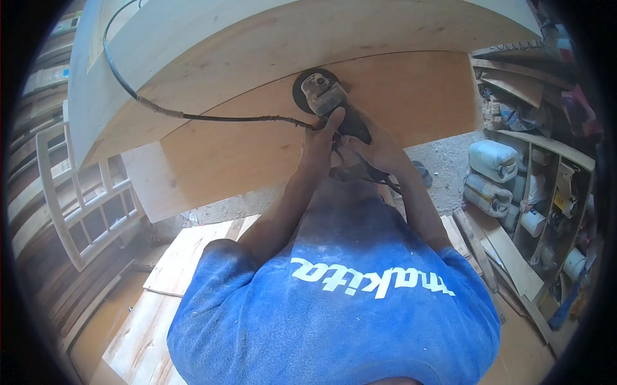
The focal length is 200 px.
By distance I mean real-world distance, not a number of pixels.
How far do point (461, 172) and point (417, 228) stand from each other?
1442 mm

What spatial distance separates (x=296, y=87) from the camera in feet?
1.363

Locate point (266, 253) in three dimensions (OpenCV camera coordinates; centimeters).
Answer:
(-8.0, 12.2, 35.4)

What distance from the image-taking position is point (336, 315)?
0.166 metres

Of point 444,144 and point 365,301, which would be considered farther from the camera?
point 444,144

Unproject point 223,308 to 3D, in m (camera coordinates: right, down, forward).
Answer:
(-0.097, 0.136, 0.179)

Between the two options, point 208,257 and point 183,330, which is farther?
point 208,257

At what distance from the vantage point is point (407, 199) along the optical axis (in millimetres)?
342

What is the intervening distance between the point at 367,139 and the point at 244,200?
1.300 meters

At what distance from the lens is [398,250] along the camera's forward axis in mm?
261

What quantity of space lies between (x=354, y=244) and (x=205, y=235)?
59.37 inches

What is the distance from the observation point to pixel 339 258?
250mm

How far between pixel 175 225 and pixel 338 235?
187.6cm

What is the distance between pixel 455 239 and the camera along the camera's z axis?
49.70 inches

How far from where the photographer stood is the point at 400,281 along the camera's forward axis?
20.7 cm

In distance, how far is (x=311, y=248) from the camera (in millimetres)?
264

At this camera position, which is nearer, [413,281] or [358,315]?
[358,315]

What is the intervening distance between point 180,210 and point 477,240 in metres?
1.983

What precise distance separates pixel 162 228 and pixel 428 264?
7.247ft

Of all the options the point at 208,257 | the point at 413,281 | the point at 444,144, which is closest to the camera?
the point at 413,281

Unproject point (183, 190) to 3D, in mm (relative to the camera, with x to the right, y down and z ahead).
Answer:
(-398, 4, 537)

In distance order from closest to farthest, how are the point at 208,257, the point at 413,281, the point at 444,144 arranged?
the point at 413,281, the point at 208,257, the point at 444,144

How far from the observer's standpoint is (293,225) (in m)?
0.371
